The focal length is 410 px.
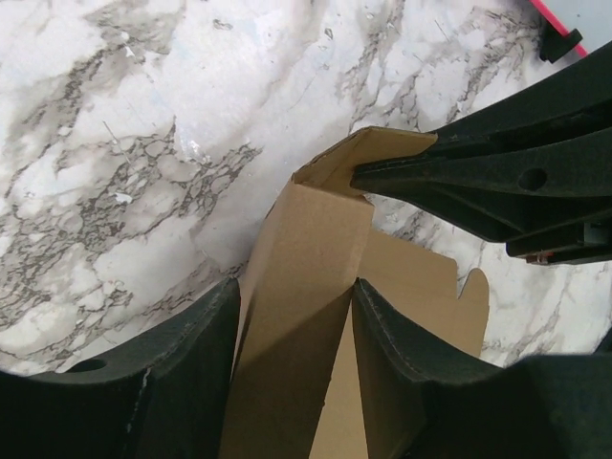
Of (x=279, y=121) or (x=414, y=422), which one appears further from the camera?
(x=279, y=121)

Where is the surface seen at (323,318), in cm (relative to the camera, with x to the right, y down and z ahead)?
(0.6, 2.9, 13.2)

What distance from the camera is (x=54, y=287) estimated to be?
0.753 ft

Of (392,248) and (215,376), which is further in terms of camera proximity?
(392,248)

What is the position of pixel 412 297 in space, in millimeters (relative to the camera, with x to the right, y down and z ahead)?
(83, 53, 318)

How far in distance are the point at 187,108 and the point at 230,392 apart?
190mm

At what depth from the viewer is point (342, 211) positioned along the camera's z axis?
0.137 m

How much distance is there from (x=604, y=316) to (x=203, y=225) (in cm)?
45.0

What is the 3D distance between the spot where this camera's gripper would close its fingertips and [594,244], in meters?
0.114

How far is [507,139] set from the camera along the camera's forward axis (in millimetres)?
153

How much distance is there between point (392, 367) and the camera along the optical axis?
0.075 meters

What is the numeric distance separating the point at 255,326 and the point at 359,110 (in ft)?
0.740

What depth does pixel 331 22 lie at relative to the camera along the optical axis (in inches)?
11.95

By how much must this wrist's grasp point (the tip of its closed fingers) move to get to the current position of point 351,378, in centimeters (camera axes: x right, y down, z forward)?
(3.7, 8.7, 14.8)

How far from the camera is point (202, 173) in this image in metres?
0.264

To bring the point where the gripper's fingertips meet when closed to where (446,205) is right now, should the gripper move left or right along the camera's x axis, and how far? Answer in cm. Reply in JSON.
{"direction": "right", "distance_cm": 7.1}

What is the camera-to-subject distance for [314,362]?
0.130m

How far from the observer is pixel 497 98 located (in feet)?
1.234

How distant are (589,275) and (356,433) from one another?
12.49 inches

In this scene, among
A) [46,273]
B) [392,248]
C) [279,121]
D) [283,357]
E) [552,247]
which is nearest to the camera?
[283,357]

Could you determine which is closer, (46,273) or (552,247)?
(552,247)

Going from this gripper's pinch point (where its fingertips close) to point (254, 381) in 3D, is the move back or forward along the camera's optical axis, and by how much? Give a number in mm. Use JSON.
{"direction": "back", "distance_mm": 20}

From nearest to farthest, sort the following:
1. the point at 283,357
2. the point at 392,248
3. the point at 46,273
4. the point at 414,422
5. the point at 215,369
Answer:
the point at 414,422
the point at 215,369
the point at 283,357
the point at 46,273
the point at 392,248

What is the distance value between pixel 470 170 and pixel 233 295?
100mm

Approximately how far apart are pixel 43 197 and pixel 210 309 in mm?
170

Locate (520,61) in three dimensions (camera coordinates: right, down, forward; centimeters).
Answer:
(20.5, -16.0, 39.0)

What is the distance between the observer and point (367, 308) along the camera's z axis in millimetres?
113
